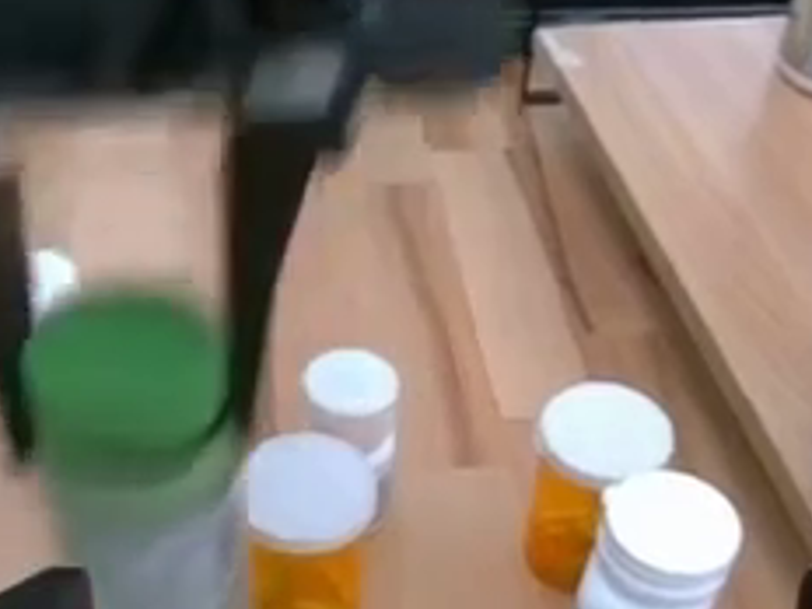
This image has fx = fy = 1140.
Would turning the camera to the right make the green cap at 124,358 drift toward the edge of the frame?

yes

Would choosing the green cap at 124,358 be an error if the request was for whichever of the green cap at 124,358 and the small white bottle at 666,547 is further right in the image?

yes

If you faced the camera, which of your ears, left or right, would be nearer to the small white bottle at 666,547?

left

